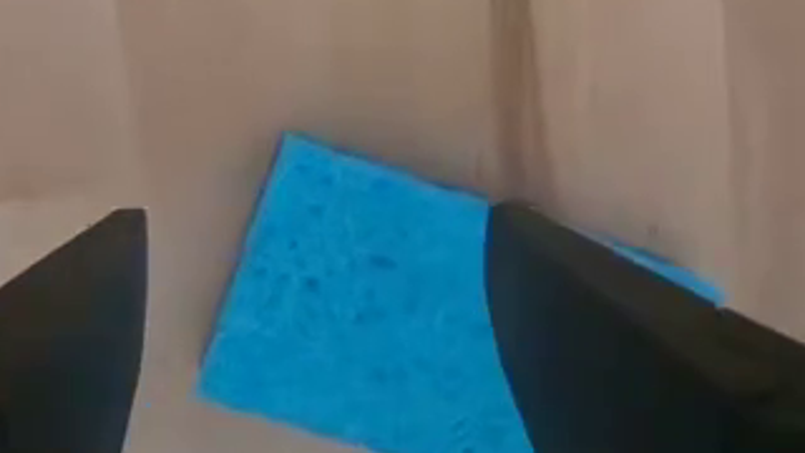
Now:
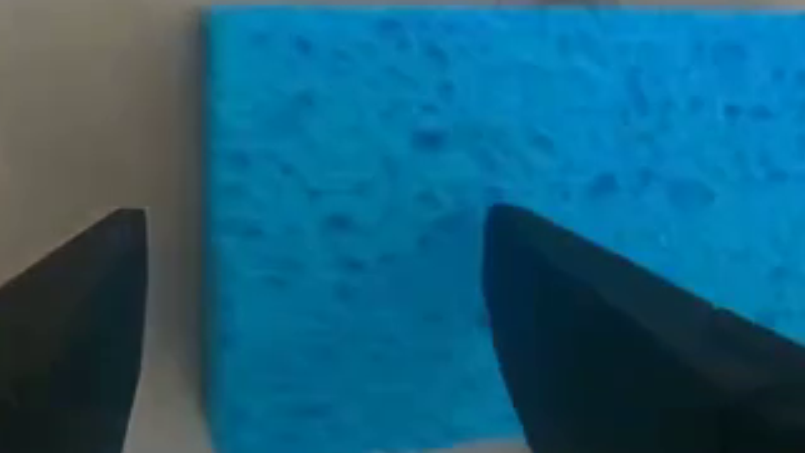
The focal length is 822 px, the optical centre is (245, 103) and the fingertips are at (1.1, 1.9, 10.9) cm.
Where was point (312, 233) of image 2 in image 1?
[295, 285]
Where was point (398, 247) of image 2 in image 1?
[342, 314]
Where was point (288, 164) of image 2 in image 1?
[294, 242]
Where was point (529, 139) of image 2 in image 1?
[447, 280]
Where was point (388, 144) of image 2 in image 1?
[356, 255]
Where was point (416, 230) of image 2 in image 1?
[356, 309]
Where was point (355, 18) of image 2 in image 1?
[363, 175]
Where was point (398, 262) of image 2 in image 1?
[339, 322]
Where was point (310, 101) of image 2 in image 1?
[319, 212]
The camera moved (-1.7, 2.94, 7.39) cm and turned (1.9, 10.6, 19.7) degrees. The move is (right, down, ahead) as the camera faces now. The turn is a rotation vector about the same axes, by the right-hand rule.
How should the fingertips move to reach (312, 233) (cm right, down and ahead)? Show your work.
Same point in image 1: (295, 285)
Lens distortion: small
Without the rotation = (295, 285) rotated by (-1.9, -10.6, -19.7) degrees = (209, 311)
Shift in x = 209 − 312 = -103 px
Pixels from centre = 209 − 245 = -36 px
Depth = (focal length × move right − pixels from centre × move ahead) / shift = (822 × (-1.7) − (-36) × 7.39) / (-103) = (-1397.4 − (-266.04)) / (-103) = -1131.36 / (-103) = 11.0 cm
Right of the camera = (x − centre x) × depth / focal length = (312 − 245) × 11.0 / 822 = 0.9 cm
Down from the camera = (y − centre y) × depth / focal length = (233 − 103) × 11.0 / 822 = 1.7 cm
From the fingertips = (right, down, depth) − fingertips = (0.9, 1.7, 11.0) − (1.1, 1.9, 10.9) = (-0.2, -0.2, 0.1) cm
Would the fingertips close on that exact spot? yes
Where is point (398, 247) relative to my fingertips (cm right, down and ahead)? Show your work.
Same point in image 1: (342, 314)
Lens distortion: small
Without the rotation = (342, 314) rotated by (-1.9, -10.6, -19.7) degrees = (262, 321)
Shift in x = 262 − 398 = -136 px
Pixels from centre = 262 − 245 = 17 px
Depth = (focal length × move right − pixels from centre × move ahead) / shift = (822 × (-1.7) − 17 × 7.39) / (-136) = (-1397.4 − 125.63) / (-136) = -1523.03 / (-136) = 11.2 cm
Right of the camera = (x − centre x) × depth / focal length = (398 − 245) × 11.2 / 822 = 2.1 cm
Down from the camera = (y − centre y) × depth / focal length = (247 − 103) × 11.2 / 822 = 2.0 cm
From the fingertips = (right, down, depth) − fingertips = (2.1, 2.0, 11.2) − (1.1, 1.9, 10.9) = (1.0, 0.1, 0.3) cm
Would the fingertips close on that exact spot? yes
